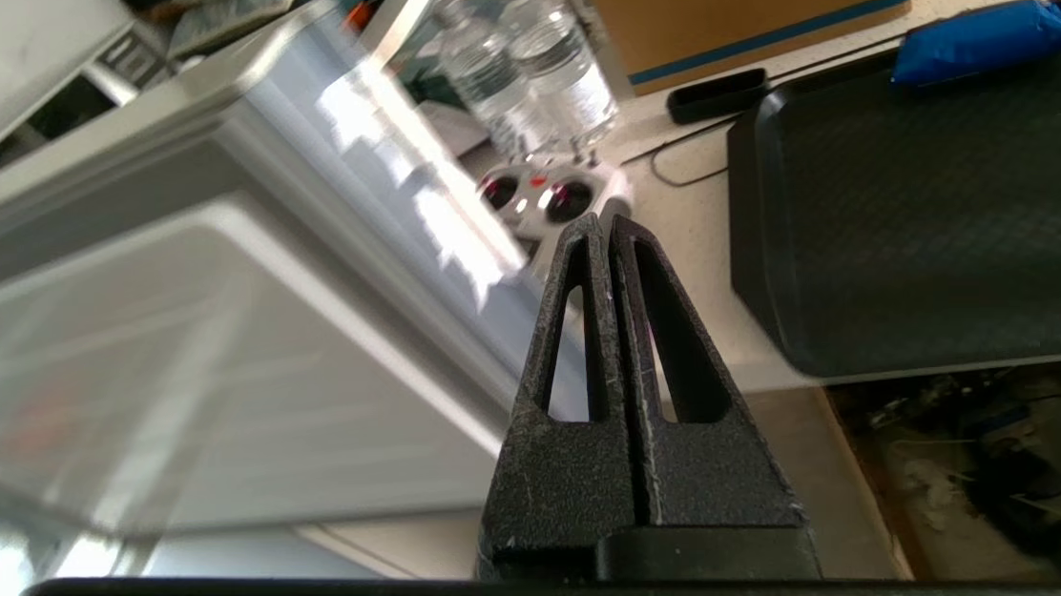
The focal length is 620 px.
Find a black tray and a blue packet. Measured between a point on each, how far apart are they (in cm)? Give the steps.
Black tray: at (947, 206), depth ≈ 40.9 cm
Blue packet: at (1007, 34), depth ≈ 43.1 cm
Gap across the image ≈ 13.7 cm
Depth gap = 43.1 - 40.9 = 2.2 cm
Straight-line distance = √(gap across the image² + depth gap²) = √(13.7² + 2.2²) = 13.9 cm
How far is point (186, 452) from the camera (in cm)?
43.6
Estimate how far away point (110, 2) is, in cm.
121.5
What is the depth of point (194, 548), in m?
0.691
